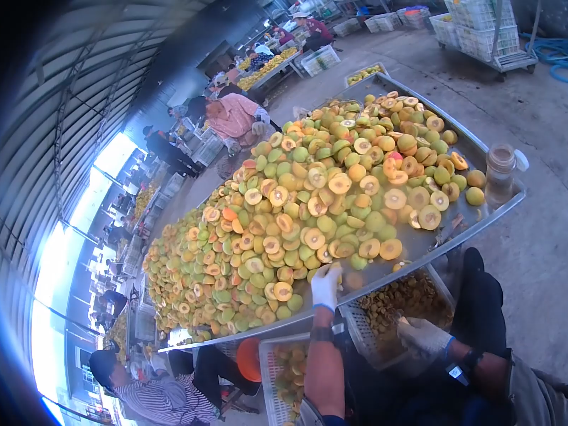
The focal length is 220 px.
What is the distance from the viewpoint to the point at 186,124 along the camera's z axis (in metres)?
5.12

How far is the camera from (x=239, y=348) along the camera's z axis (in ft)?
3.35

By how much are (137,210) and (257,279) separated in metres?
5.57

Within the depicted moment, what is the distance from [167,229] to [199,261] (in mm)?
600

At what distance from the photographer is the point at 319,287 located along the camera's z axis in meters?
0.56

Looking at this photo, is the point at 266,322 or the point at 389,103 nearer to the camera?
the point at 266,322

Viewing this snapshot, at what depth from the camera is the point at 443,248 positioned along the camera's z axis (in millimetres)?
437

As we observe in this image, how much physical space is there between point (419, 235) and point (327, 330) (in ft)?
1.26

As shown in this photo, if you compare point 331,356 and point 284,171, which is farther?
point 284,171

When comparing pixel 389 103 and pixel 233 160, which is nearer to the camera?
pixel 389 103

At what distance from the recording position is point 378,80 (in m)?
1.09

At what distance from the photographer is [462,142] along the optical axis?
0.57 metres

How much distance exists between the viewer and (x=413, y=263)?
1.567 ft

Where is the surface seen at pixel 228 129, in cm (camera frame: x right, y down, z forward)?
(-48.7, -69.6, 172.7)

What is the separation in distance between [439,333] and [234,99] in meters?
1.76

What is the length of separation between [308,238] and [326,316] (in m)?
0.28

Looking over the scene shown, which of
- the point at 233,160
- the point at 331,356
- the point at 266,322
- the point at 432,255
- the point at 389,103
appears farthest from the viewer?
the point at 233,160

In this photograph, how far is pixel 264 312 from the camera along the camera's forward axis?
0.77 meters

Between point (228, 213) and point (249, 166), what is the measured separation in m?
0.20

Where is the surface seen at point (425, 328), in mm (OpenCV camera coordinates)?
(303, 263, 361)

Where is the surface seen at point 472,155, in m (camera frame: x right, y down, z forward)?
(0.651, -0.216, 0.540)

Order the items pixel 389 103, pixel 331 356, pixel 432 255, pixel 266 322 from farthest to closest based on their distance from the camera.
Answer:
pixel 389 103 > pixel 266 322 > pixel 432 255 > pixel 331 356

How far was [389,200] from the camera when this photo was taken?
0.60 meters
